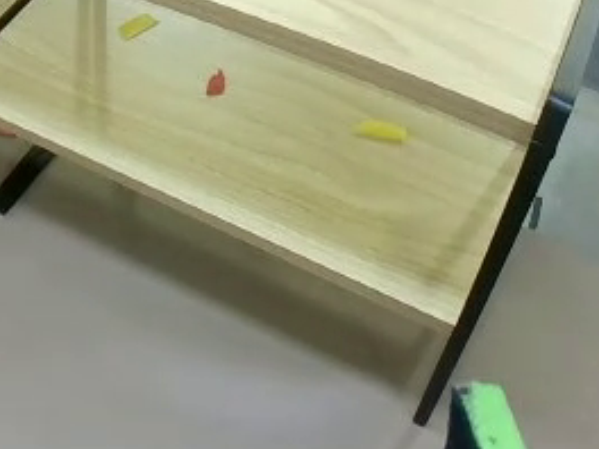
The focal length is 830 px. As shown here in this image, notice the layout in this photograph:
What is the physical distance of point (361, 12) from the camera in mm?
329

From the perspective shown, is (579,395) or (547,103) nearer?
(547,103)

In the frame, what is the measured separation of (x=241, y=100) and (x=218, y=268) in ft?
0.458

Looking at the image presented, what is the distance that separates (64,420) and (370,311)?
0.231 metres

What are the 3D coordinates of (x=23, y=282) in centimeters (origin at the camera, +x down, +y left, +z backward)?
(4.4, 20.5, -59.4)

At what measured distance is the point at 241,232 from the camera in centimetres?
47.6

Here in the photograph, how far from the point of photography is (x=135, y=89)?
534 mm

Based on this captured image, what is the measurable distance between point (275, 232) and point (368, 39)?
176 mm

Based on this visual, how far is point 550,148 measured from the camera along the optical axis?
306 mm

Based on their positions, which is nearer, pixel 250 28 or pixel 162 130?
pixel 250 28

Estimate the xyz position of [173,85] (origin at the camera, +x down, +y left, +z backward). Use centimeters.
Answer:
(-9.2, 8.2, -53.6)

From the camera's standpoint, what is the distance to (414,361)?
578 millimetres

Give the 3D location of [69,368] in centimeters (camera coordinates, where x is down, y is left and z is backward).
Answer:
(10.3, 16.1, -56.2)

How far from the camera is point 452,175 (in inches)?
19.64

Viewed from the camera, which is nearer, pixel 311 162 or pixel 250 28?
pixel 250 28

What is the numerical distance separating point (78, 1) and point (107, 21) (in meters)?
0.035

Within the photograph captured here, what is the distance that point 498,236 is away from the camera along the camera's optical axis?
0.357m

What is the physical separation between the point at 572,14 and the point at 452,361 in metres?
0.222

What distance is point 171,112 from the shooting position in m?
0.523

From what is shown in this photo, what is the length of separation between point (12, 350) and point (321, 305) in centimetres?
22.6

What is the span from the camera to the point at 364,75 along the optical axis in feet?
1.063
